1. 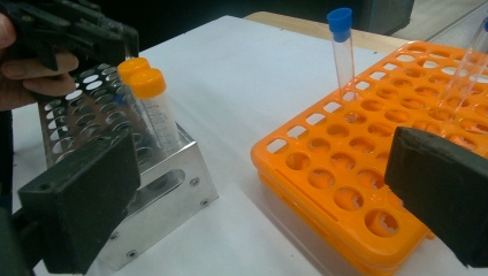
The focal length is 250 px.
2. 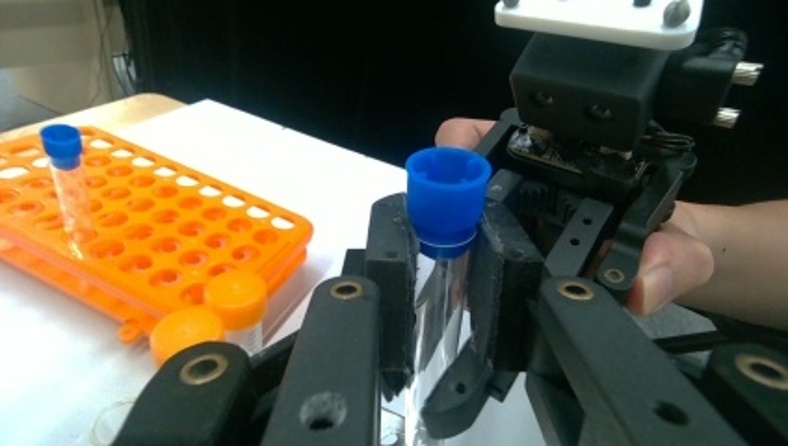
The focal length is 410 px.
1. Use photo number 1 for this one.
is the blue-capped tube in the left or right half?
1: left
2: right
2
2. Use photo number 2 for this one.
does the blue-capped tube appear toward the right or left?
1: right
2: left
2
